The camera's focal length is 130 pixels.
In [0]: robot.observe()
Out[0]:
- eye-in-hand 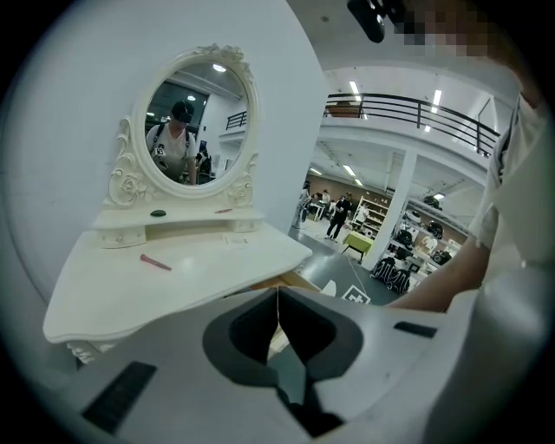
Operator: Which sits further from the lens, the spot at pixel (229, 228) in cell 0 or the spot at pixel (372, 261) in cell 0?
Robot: Ranking the spot at pixel (372, 261) in cell 0 and the spot at pixel (229, 228) in cell 0 by depth, the farther comes out as the spot at pixel (372, 261) in cell 0.
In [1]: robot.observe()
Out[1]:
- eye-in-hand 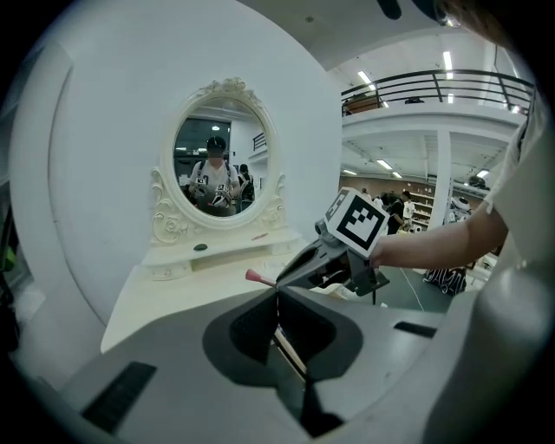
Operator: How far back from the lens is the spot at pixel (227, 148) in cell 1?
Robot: The picture puts the spot at pixel (227, 148) in cell 1 at a depth of 21.0 in.
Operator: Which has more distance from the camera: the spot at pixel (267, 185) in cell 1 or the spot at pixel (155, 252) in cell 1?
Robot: Comparing the spot at pixel (267, 185) in cell 1 and the spot at pixel (155, 252) in cell 1, the more distant object is the spot at pixel (267, 185) in cell 1.
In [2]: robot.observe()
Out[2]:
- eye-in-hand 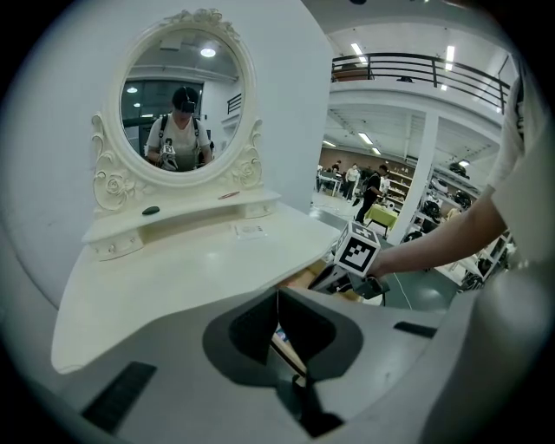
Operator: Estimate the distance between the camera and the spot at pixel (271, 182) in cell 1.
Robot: Along the camera's viewing axis, the spot at pixel (271, 182) in cell 1 is 26.5 in out.
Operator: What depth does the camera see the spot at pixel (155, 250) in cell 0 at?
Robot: The range from the camera to the spot at pixel (155, 250) in cell 0 is 13.6 in.
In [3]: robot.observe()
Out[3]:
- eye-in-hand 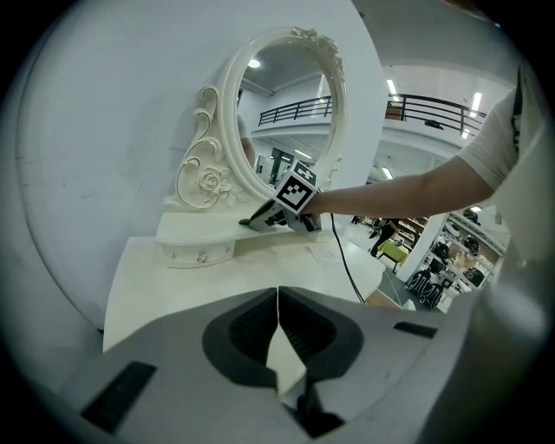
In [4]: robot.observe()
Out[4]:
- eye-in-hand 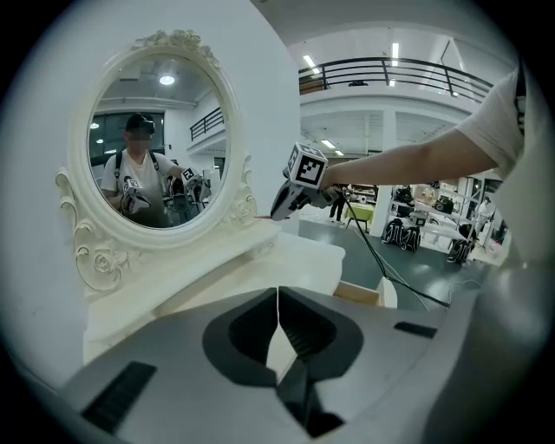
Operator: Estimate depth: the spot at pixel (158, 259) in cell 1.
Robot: The distance between the camera and the spot at pixel (158, 259) in cell 1 comes out to 15.1 in.
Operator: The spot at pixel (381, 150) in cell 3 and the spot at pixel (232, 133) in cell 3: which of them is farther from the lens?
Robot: Between the spot at pixel (232, 133) in cell 3 and the spot at pixel (381, 150) in cell 3, the one that lies farther from the camera is the spot at pixel (381, 150) in cell 3.
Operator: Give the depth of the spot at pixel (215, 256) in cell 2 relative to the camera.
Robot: The camera sees the spot at pixel (215, 256) in cell 2 at a depth of 13.2 in.
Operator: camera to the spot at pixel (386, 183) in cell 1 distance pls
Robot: The spot at pixel (386, 183) in cell 1 appears at a camera distance of 155.3 in.
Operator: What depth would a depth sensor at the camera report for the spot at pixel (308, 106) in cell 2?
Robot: In camera coordinates, the spot at pixel (308, 106) in cell 2 has a depth of 25.2 in.
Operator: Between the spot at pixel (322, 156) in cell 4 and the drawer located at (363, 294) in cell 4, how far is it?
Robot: The distance from the drawer located at (363, 294) in cell 4 to the spot at pixel (322, 156) in cell 4 is 20.5 in.
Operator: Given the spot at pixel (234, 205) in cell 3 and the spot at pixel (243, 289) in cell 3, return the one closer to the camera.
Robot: When the spot at pixel (234, 205) in cell 3 and the spot at pixel (243, 289) in cell 3 are compared by distance to the camera, the closer is the spot at pixel (243, 289) in cell 3.
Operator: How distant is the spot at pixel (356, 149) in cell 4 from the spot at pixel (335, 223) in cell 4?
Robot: The segment joining the spot at pixel (335, 223) in cell 4 and the spot at pixel (356, 149) in cell 4 has a length of 134.0 in.
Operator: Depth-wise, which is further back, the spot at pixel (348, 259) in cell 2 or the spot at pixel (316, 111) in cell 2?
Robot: In terms of distance to the camera, between the spot at pixel (348, 259) in cell 2 and the spot at pixel (316, 111) in cell 2 the larger belongs to the spot at pixel (316, 111) in cell 2.
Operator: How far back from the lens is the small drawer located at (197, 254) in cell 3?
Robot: The distance between the camera and the small drawer located at (197, 254) in cell 3 comes out to 10.3 in.
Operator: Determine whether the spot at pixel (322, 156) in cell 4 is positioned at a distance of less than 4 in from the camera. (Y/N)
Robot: N.
